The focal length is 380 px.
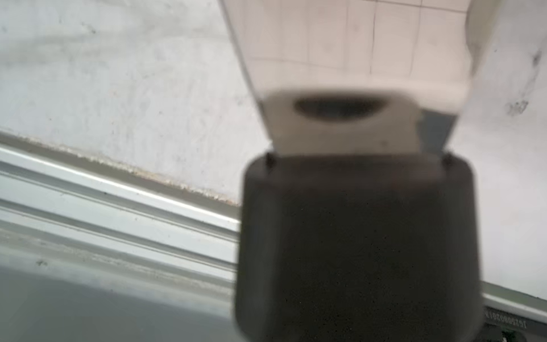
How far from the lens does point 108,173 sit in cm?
20.0

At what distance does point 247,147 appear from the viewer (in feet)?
0.55

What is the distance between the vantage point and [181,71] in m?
0.15

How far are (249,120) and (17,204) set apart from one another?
0.464 ft

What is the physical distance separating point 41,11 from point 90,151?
0.201ft

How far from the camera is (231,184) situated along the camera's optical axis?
0.19 m

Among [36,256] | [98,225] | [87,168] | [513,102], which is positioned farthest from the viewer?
[36,256]

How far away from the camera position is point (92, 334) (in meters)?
0.33

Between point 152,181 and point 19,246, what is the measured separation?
105mm

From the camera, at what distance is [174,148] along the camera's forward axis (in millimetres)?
178

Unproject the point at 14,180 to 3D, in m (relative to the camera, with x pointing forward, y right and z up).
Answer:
(0.217, -0.118, -0.003)

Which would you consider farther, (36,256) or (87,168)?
(36,256)

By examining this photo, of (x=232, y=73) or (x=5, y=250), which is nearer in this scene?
(x=232, y=73)

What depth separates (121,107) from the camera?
16.9 centimetres

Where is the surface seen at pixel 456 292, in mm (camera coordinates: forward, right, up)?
(60, 31, -19)

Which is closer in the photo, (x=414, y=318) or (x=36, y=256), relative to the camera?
(x=414, y=318)

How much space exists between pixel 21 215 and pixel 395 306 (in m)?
0.23

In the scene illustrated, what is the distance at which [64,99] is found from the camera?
17.2cm

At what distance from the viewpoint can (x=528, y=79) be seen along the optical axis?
115 mm

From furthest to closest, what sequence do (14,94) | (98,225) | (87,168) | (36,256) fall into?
(36,256) > (98,225) > (87,168) > (14,94)

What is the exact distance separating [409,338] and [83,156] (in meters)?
0.17

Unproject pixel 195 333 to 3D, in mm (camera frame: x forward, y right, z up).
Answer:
(307, -52, -110)
